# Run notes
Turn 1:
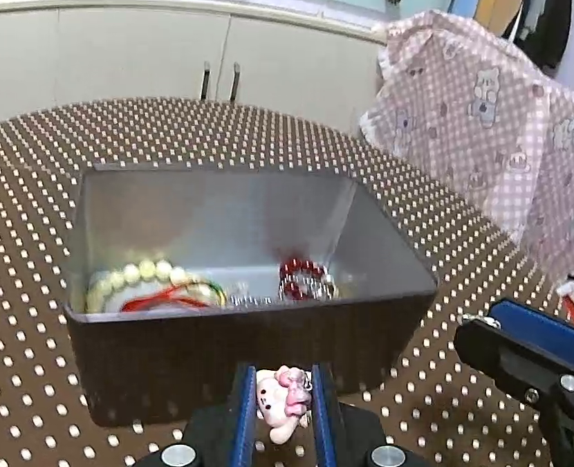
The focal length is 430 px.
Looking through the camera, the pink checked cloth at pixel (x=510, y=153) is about 75.5 cm away.
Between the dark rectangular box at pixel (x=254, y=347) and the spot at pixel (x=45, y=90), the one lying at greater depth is the spot at pixel (x=45, y=90).
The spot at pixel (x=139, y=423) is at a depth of 15.5 cm.
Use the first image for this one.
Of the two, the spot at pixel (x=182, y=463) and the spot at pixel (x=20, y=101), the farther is the spot at pixel (x=20, y=101).
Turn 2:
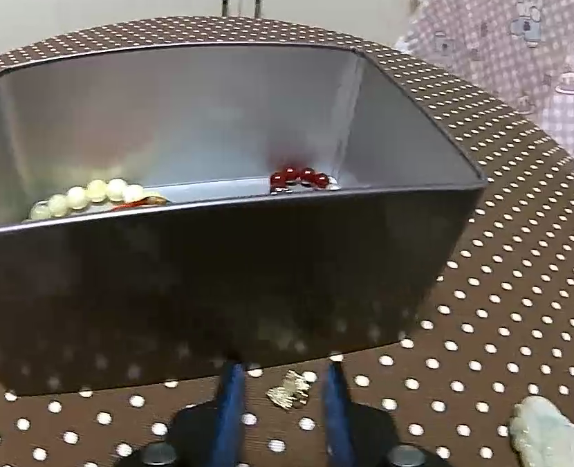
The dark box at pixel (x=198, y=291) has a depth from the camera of 9.3 cm.
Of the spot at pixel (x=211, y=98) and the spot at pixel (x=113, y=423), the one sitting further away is the spot at pixel (x=211, y=98).
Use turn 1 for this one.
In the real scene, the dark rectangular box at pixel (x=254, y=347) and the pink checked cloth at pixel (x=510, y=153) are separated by 78.4 cm, point to point.
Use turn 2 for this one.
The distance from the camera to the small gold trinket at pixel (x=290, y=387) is 12.3 cm.
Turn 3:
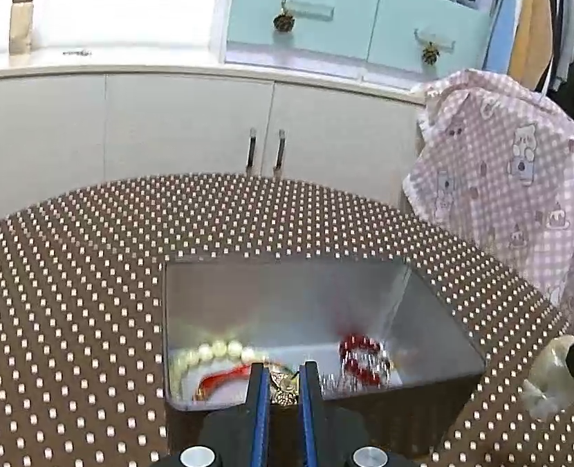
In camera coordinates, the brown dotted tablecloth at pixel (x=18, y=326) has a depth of 23.0 cm.
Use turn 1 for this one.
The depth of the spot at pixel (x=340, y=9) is 100.9 cm.
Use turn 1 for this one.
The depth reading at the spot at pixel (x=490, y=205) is 77.2 cm.
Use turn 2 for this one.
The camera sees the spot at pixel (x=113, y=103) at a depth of 14.6 cm.
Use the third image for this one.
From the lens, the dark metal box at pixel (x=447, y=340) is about 20.6 cm away.
